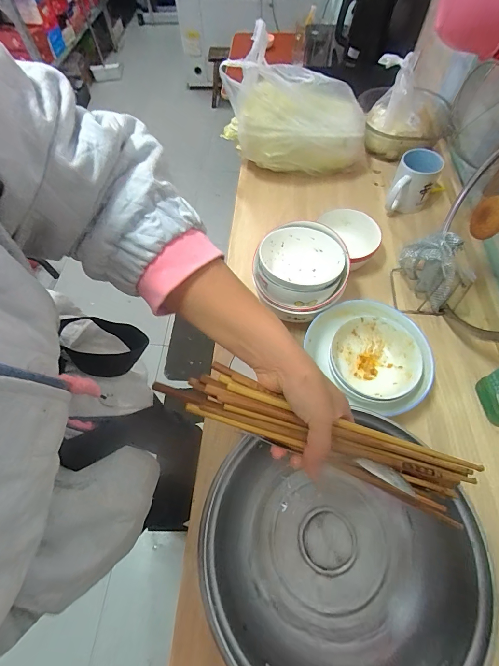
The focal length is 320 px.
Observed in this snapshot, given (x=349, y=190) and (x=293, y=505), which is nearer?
(x=293, y=505)

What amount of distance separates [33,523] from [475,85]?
0.856 m

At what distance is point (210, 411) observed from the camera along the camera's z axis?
28.0cm

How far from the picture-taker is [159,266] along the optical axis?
250 millimetres

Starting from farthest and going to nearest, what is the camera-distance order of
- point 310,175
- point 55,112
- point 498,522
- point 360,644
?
point 310,175
point 498,522
point 360,644
point 55,112

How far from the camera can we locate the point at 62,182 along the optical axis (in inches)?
8.07

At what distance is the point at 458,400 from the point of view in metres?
0.509

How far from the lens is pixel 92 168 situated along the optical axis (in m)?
0.212

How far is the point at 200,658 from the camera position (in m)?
0.374

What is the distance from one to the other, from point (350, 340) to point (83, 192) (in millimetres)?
404

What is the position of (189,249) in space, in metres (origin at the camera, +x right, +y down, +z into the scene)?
(-0.047, -0.065, 0.253)

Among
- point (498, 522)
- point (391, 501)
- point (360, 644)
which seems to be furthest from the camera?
point (498, 522)

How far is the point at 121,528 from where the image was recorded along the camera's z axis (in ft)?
1.099

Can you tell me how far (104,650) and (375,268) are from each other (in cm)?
121.1

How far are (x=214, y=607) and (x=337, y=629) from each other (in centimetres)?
14.0

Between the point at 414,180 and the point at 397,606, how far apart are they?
0.673 m

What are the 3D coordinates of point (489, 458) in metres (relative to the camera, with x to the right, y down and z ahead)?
(0.345, 0.180, 0.466)

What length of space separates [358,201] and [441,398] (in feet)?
1.476

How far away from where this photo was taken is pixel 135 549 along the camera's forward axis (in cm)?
103.3

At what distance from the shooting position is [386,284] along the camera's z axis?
2.036 ft

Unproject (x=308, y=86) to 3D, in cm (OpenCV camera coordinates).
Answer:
(11.1, -46.5, 61.1)

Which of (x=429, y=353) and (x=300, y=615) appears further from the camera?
(x=429, y=353)

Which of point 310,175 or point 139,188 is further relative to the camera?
point 310,175
